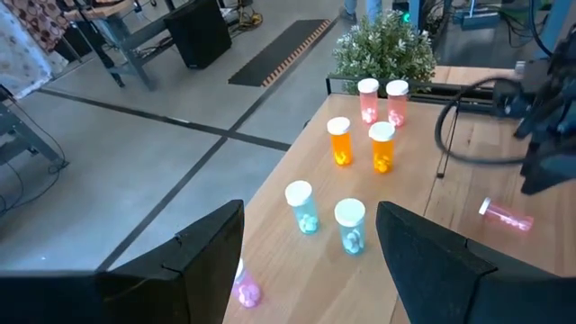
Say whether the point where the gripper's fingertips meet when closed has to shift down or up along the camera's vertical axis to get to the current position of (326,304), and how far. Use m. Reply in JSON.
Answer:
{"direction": "down", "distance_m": 0.108}

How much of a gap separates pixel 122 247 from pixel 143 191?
0.43m

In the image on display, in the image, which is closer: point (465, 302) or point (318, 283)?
point (465, 302)

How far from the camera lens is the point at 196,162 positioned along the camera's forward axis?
2066 millimetres

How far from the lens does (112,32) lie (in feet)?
8.72

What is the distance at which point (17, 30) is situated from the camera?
3.23 m

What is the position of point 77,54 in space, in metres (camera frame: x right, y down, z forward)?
(-2.825, -1.465, 3.842)

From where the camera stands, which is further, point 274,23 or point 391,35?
point 274,23

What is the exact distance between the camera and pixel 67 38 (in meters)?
3.71

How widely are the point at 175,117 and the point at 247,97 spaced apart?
0.67 m

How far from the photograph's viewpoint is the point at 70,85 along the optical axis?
12.013 feet

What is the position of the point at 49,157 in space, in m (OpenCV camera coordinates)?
(-2.032, -0.054, 2.433)

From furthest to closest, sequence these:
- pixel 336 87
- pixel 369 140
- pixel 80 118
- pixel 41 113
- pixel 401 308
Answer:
pixel 41 113 → pixel 80 118 → pixel 336 87 → pixel 369 140 → pixel 401 308

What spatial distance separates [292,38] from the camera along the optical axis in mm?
3198

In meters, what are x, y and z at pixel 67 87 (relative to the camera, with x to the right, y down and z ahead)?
(-2.811, -0.966, 3.638)

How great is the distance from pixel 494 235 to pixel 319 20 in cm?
348.6

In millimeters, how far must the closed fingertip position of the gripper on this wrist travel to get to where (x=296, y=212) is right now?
189

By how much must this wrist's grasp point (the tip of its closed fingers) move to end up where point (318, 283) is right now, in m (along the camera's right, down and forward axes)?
(0.017, 0.094, 0.168)

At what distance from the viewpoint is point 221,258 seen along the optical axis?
0.08 metres

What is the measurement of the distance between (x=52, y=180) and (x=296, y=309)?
278.1 centimetres

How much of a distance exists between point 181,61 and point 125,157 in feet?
5.24

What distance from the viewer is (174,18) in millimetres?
2782

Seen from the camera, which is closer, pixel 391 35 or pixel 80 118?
pixel 391 35

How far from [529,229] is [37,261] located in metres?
2.34

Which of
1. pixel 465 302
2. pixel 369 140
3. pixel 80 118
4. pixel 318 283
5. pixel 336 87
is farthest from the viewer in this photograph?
pixel 80 118

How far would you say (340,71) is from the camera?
1.799 feet

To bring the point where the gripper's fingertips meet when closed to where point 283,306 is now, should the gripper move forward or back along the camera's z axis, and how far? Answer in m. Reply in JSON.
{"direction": "forward", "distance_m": 0.160}
